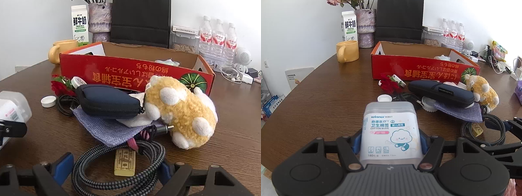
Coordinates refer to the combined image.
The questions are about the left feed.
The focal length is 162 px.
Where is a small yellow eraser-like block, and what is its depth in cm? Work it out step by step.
Pixel: (125, 162)
Endpoints: (114, 162), (135, 163)
Size in pixels = sqrt((135 - 114)^2 + (163 - 162)^2) = 21 px
True size ≈ 2.2 cm
Depth = focal length * true size / size in pixels = 162 * 2.2 / 21 = 17.0 cm
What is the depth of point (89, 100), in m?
0.168
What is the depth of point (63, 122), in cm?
24.4
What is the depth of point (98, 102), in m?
0.167
